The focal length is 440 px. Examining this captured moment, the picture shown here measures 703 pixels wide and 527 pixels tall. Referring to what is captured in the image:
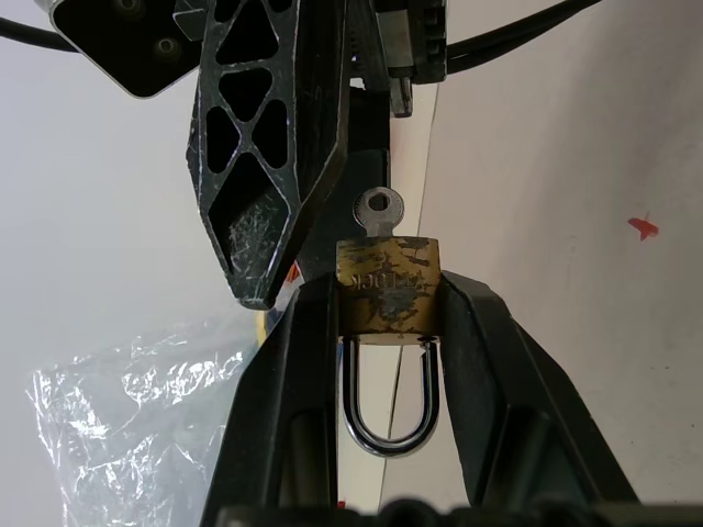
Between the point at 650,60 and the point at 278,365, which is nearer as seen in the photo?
the point at 278,365

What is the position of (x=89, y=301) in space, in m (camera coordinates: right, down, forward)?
(-0.374, 0.051, 0.614)

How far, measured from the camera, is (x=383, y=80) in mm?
120

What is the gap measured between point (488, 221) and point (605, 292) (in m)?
0.12

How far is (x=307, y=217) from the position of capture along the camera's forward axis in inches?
2.90

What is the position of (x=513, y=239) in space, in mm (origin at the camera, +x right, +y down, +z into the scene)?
(93, -15, 249)

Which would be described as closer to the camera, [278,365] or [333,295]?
[278,365]

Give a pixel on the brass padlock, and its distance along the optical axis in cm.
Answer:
(387,288), 9.2 cm

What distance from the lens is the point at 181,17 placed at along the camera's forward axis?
0.361 feet

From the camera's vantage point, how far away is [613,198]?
0.19m

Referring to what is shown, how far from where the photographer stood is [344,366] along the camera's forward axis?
9.1 centimetres

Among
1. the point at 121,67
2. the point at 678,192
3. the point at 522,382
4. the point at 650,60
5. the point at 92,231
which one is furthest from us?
the point at 92,231

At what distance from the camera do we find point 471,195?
31.6 centimetres

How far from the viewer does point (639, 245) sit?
6.57 inches

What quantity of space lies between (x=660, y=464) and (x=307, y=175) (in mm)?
144

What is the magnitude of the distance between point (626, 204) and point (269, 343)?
0.17m

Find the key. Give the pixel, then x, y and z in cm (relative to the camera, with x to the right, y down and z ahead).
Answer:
[379,212], at (0.7, -1.3, 10.3)

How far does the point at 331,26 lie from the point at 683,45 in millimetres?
181

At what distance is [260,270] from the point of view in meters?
0.07
